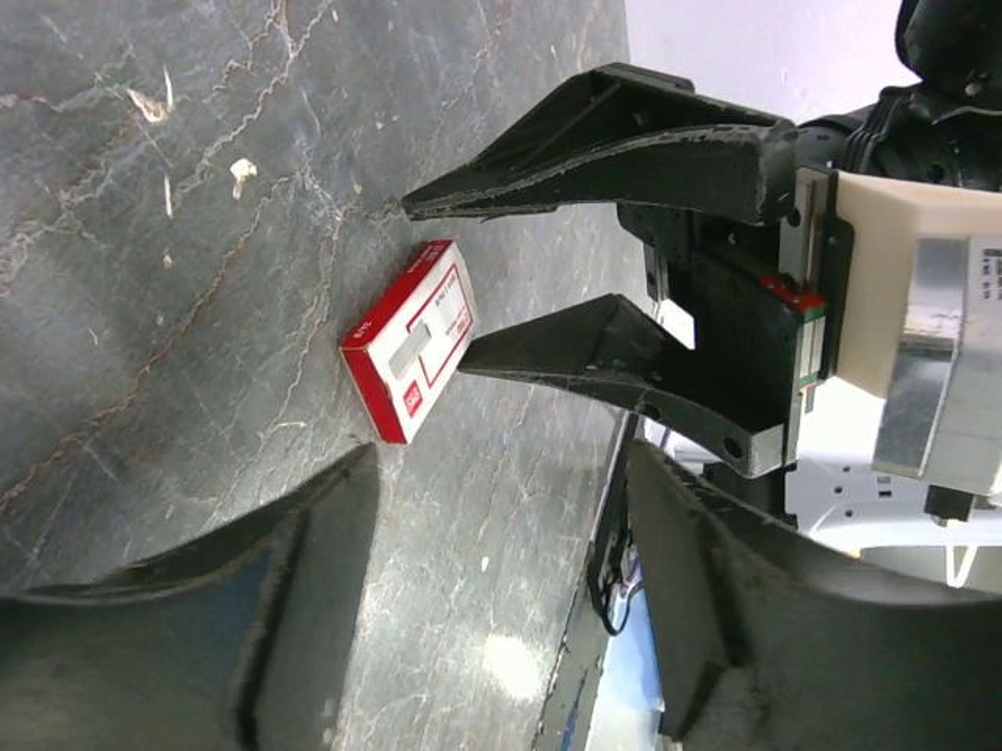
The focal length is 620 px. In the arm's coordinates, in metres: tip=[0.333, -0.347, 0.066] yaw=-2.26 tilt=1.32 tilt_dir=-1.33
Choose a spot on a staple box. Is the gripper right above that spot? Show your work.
Staple box: pixel (404, 351)
Going straight down, the gripper lands at: (310, 449)
Offset right in the image ≈ 0.029 m
Offset up in the image ≈ 0.029 m
Image right, in the arm's axes = (cos(yaw), sin(yaw)) = (cos(-2.26), sin(-2.26)) = (-0.636, -0.772)
Image up, in the arm's axes = (-sin(yaw), cos(yaw)) = (0.772, -0.636)
Move = offset right × image right + offset up × image up = 0.029 × (-0.636, -0.772) + 0.029 × (0.772, -0.636) = (0.004, -0.041) m
Target = tip + move = (0.333, -0.347) + (0.004, -0.041) = (0.337, -0.388) m
Length of the move = √(0.004² + (-0.041)²) = 0.041 m
Lined up (within 0.02 m)? 0.041 ≥ 0.02, so no
